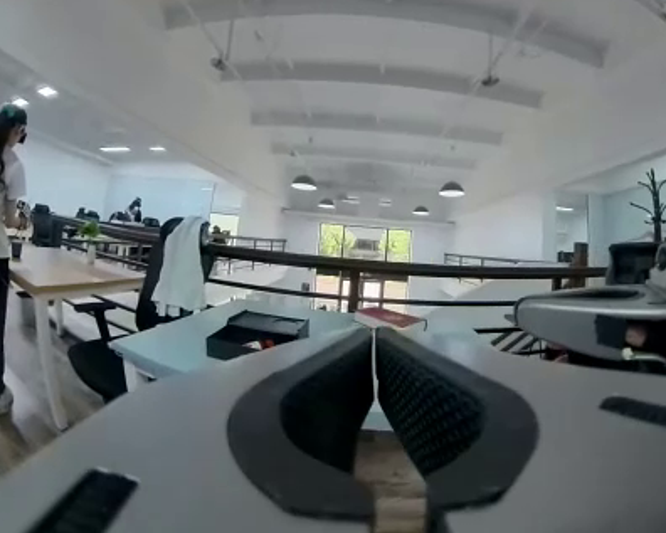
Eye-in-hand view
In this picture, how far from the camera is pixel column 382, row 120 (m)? 4.660 metres
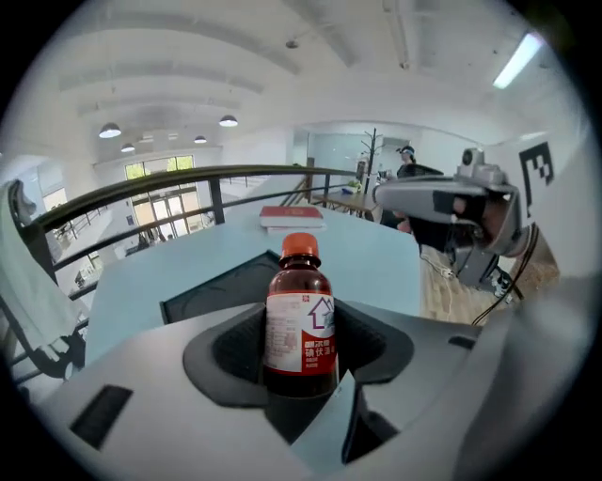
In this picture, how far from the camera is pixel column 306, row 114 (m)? 3.376 metres
